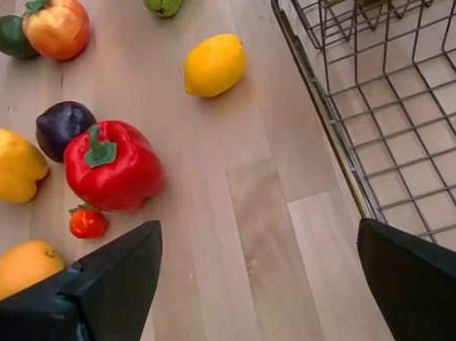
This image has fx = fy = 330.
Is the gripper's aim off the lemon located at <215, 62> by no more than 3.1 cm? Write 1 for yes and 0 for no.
0
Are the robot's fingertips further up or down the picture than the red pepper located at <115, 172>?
Down
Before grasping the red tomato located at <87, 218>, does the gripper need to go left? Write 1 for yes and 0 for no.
1
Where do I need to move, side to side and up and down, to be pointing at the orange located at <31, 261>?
18.9 cm left, 11.7 cm down
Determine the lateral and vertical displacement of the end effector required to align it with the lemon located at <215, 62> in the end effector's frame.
2.0 cm left, 5.3 cm up
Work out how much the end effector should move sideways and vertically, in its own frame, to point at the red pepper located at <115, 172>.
10.1 cm left, 3.1 cm down
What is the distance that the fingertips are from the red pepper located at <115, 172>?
About 19.4 cm
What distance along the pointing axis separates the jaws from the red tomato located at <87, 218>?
About 19.2 cm
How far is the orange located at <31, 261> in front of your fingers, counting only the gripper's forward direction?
About 16.1 cm
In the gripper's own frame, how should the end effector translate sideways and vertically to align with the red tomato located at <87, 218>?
14.4 cm left, 8.9 cm down
